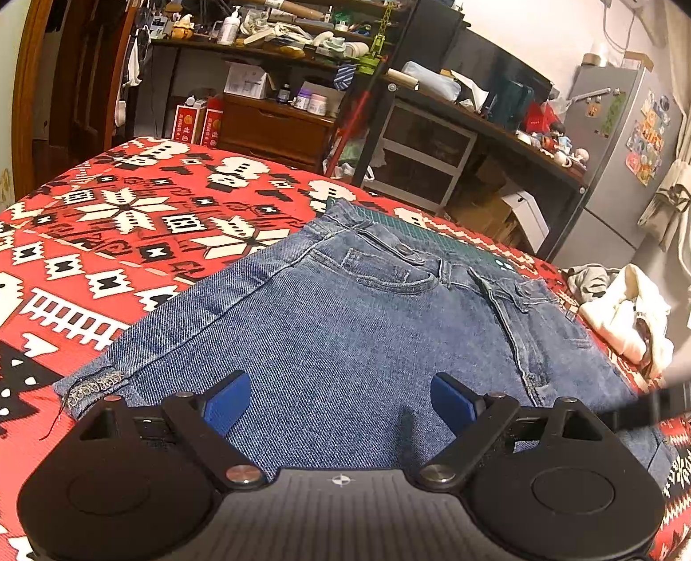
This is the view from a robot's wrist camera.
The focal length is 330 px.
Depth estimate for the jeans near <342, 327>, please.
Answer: 212 mm.
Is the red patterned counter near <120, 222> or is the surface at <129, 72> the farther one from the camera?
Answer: The surface at <129, 72>.
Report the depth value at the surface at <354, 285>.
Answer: 250 mm.
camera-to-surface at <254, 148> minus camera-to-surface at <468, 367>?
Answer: 1103 mm.
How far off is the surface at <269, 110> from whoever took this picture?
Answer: 1223 mm.
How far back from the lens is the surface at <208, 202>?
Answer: 307 mm.
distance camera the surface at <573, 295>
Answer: 487 mm.
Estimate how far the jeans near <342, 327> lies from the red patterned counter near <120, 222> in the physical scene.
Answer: 208 mm.
